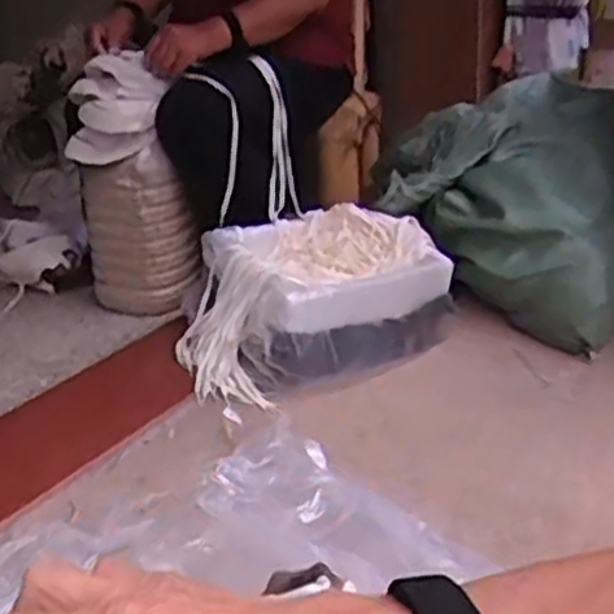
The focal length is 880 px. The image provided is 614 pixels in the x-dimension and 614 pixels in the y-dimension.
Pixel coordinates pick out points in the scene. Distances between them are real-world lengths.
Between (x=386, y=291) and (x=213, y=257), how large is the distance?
0.916 feet

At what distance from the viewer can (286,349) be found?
4.236ft

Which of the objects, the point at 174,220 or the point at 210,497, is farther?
the point at 174,220

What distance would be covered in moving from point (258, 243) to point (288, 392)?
0.272 metres

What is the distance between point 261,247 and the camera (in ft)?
4.663

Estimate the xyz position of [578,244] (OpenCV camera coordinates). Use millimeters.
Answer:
(434, -100, 1402)

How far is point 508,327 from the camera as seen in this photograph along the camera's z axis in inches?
60.56

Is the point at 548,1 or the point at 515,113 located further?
the point at 548,1

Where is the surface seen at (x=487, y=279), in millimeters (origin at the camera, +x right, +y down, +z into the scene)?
(318, -48, 1550)

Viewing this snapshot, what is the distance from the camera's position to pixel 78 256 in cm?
160.0

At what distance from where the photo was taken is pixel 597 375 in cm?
142.1

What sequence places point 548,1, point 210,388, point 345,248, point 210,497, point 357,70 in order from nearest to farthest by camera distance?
point 210,497, point 210,388, point 345,248, point 357,70, point 548,1

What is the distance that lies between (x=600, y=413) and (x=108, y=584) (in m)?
1.151

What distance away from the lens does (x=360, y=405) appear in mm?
1334

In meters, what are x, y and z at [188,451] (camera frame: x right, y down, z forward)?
(-0.162, 0.197, 1.209)

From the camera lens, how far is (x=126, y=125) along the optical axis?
1399 mm

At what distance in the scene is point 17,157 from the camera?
2210 mm

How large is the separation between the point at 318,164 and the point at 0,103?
1.078 meters

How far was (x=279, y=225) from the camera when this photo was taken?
1.466m

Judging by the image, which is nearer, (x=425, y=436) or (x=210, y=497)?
(x=210, y=497)

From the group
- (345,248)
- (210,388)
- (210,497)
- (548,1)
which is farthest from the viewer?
(548,1)

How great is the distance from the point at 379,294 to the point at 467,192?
277 millimetres

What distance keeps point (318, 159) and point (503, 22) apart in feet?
1.799
